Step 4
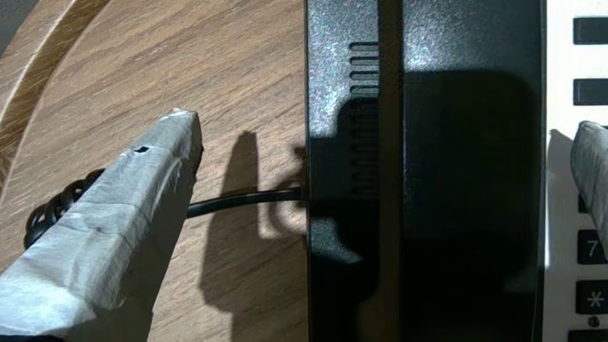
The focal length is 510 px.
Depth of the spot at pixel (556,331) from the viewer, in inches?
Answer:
5.7 inches from the camera.
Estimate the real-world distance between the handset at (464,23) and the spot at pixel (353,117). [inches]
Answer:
Roughly 1.6 inches in a straight line.
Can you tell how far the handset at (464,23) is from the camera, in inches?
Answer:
Maybe 5.4 inches.
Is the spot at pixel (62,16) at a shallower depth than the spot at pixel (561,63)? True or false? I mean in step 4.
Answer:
false
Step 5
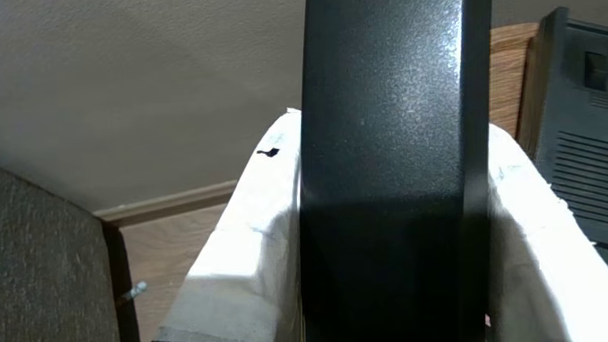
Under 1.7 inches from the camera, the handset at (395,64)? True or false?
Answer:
false
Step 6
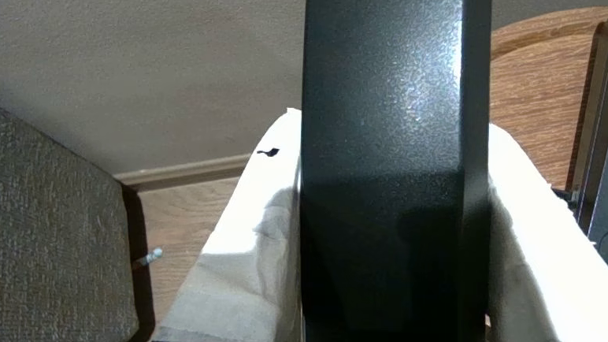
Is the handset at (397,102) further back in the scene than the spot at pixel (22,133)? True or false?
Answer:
false
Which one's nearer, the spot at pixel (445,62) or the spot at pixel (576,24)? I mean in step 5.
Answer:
The spot at pixel (445,62) sits closer.
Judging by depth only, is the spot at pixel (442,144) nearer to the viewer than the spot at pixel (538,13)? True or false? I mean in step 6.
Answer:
true
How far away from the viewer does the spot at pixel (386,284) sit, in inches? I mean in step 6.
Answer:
It's about 4.0 inches away.
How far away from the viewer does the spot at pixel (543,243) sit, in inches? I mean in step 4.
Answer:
Close to 5.6 inches.
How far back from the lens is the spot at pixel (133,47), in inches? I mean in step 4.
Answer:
Approximately 7.8 inches.
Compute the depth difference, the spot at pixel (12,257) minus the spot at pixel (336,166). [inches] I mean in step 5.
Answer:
The spot at pixel (12,257) is 18.7 inches farther back.
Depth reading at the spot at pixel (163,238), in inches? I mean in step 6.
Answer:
The depth is 37.2 inches.
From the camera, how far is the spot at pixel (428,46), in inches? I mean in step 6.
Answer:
The spot at pixel (428,46) sits about 3.9 inches away.
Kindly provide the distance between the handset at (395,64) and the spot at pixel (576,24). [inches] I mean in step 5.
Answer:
That's roughly 12.2 inches.
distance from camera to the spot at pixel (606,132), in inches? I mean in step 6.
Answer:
Roughly 11.0 inches.
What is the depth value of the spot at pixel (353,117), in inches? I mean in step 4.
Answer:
I'd say 5.6 inches.
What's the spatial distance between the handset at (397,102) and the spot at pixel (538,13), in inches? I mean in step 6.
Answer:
Roughly 19.8 inches in a straight line.
